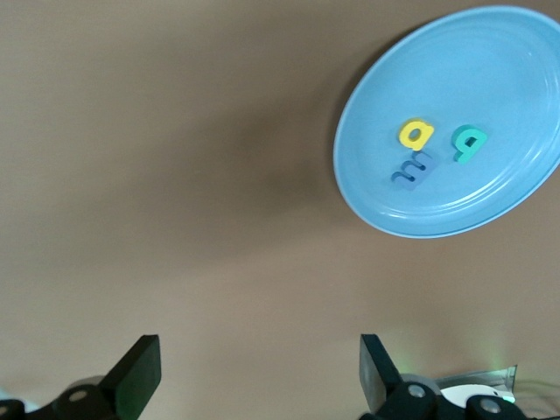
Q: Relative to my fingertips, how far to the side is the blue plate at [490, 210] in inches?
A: right by 8.2 inches
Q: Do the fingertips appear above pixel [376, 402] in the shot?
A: yes
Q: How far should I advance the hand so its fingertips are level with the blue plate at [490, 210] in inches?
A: approx. 6.4 inches
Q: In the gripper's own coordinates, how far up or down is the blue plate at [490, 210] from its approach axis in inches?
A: up by 2.0 inches
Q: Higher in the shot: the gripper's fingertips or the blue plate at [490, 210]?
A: the blue plate at [490, 210]
